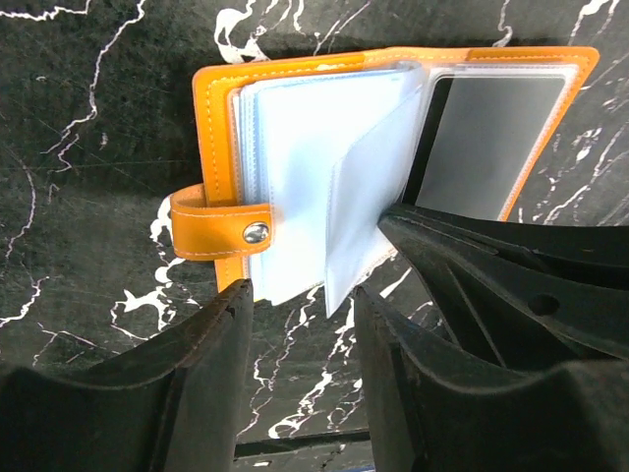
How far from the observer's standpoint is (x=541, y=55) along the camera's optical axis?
0.17 meters

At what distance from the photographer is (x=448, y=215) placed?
17.7cm

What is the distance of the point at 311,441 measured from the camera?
0.37 m

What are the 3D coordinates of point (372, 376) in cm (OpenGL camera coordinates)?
(1.5, -3.5, -10.7)

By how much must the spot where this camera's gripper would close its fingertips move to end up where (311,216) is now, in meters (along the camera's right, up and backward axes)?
(0.003, 0.027, -0.027)

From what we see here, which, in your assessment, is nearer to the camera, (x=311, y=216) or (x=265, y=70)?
(x=265, y=70)

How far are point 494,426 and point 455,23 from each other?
147 millimetres

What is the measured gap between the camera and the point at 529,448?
4.0cm

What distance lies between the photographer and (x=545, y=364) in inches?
5.67

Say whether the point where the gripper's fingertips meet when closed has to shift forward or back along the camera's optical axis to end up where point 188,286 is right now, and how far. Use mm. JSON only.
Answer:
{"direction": "forward", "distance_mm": 47}

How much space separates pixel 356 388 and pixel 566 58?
251 millimetres

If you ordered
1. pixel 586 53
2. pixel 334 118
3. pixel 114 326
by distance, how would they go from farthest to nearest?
1. pixel 114 326
2. pixel 586 53
3. pixel 334 118

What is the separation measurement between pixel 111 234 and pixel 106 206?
0.044ft

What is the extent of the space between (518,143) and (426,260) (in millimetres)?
66

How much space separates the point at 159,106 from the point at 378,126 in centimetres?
7.8

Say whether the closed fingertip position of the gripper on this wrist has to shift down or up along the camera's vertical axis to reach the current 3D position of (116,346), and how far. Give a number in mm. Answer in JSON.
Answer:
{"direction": "down", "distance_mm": 36}

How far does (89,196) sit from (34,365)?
0.341 ft

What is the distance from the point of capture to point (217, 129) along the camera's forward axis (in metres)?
0.14

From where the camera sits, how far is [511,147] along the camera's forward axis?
0.616ft

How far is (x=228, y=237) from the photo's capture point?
15.3cm

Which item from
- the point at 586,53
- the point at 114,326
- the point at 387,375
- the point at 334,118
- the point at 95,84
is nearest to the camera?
the point at 387,375

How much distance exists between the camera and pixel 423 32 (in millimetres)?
151

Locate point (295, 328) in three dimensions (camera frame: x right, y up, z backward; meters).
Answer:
(-0.011, -0.054, -0.245)

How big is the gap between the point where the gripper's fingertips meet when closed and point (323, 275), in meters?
0.05

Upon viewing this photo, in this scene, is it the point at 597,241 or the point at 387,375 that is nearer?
the point at 387,375

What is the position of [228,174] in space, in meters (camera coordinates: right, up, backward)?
(-0.030, 0.021, -0.149)

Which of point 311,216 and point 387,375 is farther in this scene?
point 311,216
